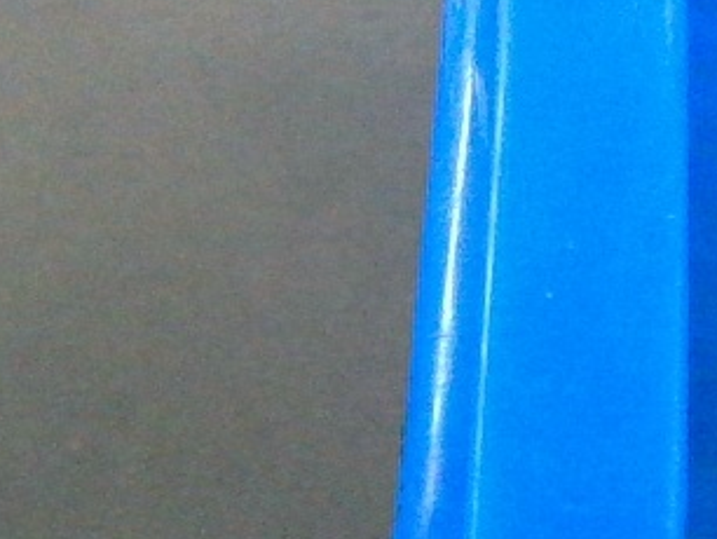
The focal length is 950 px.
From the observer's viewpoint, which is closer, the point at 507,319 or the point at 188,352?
the point at 507,319

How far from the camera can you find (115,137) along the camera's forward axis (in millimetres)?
594

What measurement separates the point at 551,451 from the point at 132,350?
16.13 inches

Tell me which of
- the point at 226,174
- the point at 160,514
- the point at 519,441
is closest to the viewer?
the point at 519,441

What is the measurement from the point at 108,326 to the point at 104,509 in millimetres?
110

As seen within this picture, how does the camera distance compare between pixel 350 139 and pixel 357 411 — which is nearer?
pixel 357 411

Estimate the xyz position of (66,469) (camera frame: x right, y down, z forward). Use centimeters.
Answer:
(-12.3, 8.5, 40.3)

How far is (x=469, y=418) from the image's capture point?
0.067 m

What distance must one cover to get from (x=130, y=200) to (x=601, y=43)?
493 mm

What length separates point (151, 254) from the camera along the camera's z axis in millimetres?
509

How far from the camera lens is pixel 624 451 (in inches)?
2.50

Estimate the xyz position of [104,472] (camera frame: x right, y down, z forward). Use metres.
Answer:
(-0.107, 0.086, 0.401)

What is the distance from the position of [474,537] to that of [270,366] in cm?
38.0

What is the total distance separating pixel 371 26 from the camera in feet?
2.191

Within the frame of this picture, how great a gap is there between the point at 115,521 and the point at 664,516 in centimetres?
35.1

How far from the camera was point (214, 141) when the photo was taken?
581mm

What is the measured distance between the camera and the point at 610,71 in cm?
7.5

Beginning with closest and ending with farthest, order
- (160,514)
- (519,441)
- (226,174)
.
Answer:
(519,441)
(160,514)
(226,174)

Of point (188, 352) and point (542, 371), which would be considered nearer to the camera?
point (542, 371)

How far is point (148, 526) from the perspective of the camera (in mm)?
378

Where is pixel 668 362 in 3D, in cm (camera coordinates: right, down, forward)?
(2.2, 0.7, 6.5)

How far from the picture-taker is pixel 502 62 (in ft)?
0.250
